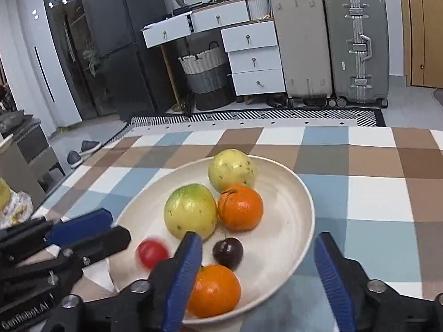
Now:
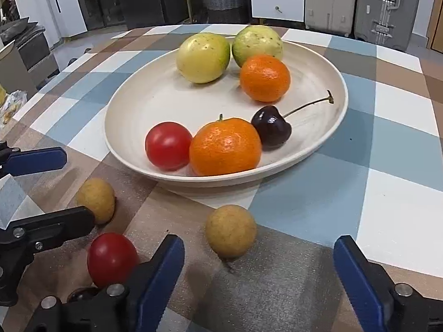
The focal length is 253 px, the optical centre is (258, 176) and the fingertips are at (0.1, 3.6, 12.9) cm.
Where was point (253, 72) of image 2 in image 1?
[228, 208]
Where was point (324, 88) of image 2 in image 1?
[295, 204]
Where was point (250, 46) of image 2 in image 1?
[223, 176]
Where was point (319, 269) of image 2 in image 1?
out of view
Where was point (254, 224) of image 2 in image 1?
out of view
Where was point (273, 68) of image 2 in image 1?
[246, 201]
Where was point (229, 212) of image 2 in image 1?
out of view
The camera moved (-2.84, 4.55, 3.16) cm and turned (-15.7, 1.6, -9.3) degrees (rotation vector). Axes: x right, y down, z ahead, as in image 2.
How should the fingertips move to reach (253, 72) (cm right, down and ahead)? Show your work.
Same point in image 1: (228, 208)
Lens distortion: too large to triangulate
Depth by eye ~ 19.4 cm
Right of the camera ~ -0.4 cm
Down from the camera ~ -8.5 cm
Offset = (right, down, depth) - fingertips = (-0.4, -8.5, 19.4) - (0.1, 3.6, 12.9) = (-0.5, -12.1, 6.5) cm
Between the fingers? no
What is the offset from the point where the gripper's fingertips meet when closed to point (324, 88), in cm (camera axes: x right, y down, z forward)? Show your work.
Same point in image 1: (295, 204)
Lens distortion: too large to triangulate
Depth by eye ~ 21.6 cm
Right of the camera ~ 6.0 cm
Down from the camera ~ -8.1 cm
Offset = (right, down, depth) - fingertips = (6.0, -8.1, 21.6) - (0.1, 3.6, 12.9) = (5.9, -11.7, 8.7) cm
Between the fingers? no
